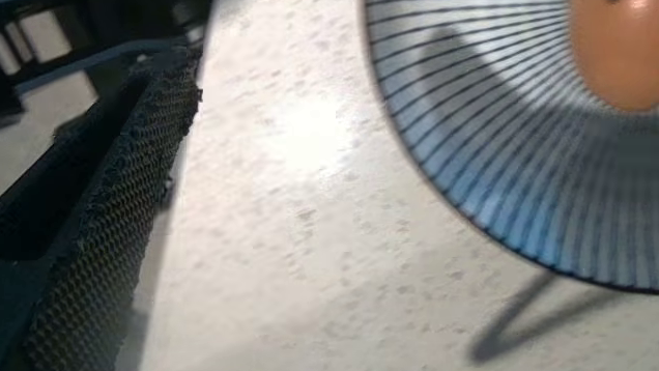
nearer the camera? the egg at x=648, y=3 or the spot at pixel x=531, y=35 egg at x=648, y=3
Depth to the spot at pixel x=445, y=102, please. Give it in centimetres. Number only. 22.0
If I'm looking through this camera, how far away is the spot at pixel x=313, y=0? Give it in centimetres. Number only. 23.8
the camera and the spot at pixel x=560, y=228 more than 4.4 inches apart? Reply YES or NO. YES
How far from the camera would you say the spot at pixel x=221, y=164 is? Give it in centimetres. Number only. 27.8
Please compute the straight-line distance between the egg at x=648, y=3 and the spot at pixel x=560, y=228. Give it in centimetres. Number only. 8.4
